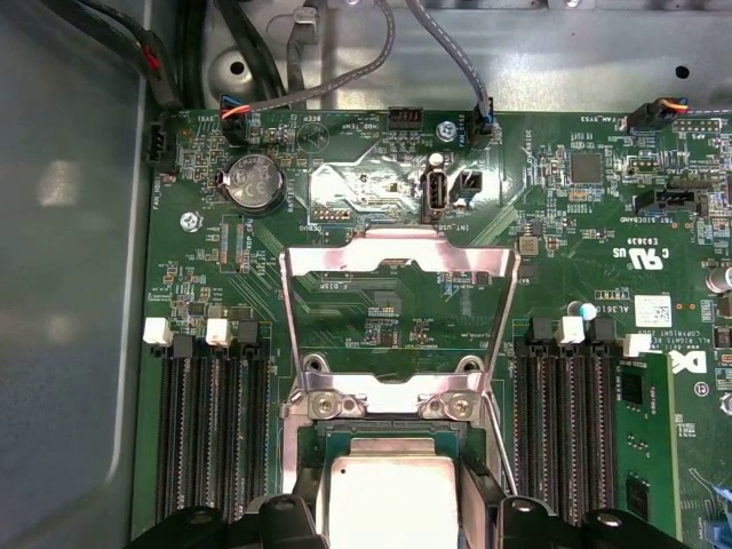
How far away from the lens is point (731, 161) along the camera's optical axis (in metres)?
0.17

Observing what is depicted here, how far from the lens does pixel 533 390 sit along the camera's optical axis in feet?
0.51

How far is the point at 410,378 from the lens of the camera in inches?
6.19

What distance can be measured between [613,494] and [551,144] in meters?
0.12

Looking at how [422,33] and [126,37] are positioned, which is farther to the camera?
[422,33]

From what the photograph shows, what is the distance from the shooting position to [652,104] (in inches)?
6.16

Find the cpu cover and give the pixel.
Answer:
(396, 256)

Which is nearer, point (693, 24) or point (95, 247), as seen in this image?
point (95, 247)

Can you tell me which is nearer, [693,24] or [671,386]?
[671,386]

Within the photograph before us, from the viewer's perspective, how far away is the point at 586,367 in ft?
0.51

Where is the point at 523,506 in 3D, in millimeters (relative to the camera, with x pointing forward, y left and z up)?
(103, -36, -52)

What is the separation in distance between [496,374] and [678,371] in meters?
0.07

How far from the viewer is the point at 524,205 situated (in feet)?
0.55

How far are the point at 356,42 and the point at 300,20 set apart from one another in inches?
0.98

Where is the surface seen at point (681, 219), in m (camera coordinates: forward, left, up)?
(0.165, -0.116, 0.022)

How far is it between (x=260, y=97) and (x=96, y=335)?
111 mm

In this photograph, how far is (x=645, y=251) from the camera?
164 mm

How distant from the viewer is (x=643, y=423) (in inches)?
5.47
